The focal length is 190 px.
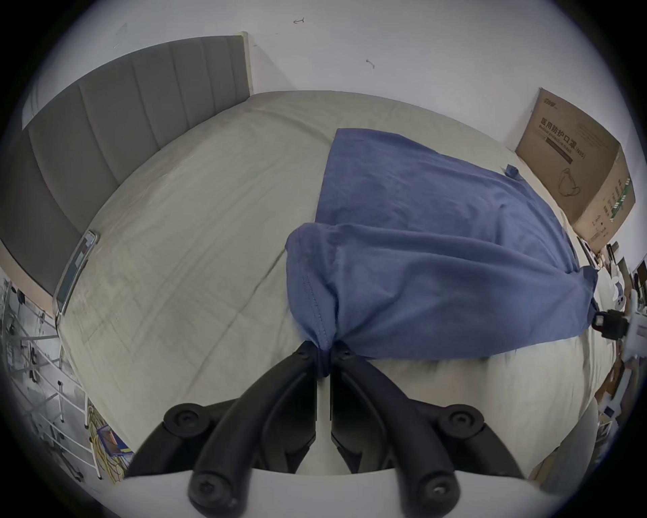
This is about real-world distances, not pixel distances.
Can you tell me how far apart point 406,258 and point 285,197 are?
0.469ft

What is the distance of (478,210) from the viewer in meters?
0.204

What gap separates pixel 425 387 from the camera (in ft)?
0.352

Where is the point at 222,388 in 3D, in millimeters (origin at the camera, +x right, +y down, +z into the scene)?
(-69, 88, 100)

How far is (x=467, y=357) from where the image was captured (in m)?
0.110

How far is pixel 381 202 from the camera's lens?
19.8 cm

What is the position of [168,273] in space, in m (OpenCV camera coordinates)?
(-0.152, 0.013, 0.147)

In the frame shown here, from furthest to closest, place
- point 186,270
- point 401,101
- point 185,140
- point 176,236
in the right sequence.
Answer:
point 401,101, point 185,140, point 176,236, point 186,270

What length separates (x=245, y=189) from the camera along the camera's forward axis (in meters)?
0.214

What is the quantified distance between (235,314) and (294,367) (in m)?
0.075

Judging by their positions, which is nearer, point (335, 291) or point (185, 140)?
point (335, 291)

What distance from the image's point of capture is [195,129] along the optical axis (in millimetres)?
412

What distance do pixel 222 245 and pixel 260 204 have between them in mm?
63

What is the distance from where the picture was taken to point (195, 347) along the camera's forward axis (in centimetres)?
11.4

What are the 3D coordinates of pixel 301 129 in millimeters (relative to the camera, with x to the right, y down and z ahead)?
(-46, -261, 325)

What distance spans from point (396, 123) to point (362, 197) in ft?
1.239

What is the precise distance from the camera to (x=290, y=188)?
214 mm

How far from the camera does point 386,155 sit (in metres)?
0.264

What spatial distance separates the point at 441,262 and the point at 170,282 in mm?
247

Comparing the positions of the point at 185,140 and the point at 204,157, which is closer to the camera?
the point at 204,157

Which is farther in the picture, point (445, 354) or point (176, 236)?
point (176, 236)

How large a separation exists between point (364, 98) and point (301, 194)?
705mm

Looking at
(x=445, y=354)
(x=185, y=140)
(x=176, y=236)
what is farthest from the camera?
(x=185, y=140)
